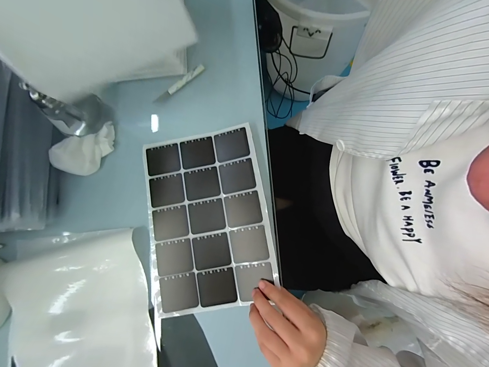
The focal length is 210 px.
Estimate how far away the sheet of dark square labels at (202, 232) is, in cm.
32.9
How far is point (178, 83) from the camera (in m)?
0.365
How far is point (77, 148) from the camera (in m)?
0.326
